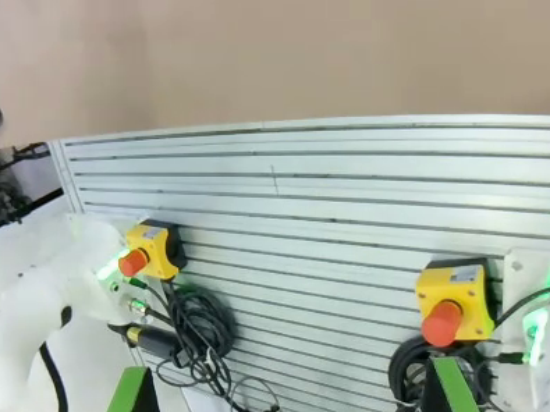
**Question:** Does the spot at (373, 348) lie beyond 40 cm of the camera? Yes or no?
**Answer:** yes

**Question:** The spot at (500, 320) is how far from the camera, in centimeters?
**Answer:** around 53.3 cm

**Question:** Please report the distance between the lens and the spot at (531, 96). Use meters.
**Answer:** around 0.318 m

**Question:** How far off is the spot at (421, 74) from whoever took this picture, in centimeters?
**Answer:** around 35.8 cm

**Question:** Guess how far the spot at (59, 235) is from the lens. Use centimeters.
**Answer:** around 108.2 cm

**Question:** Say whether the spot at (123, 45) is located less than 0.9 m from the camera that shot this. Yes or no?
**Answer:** yes

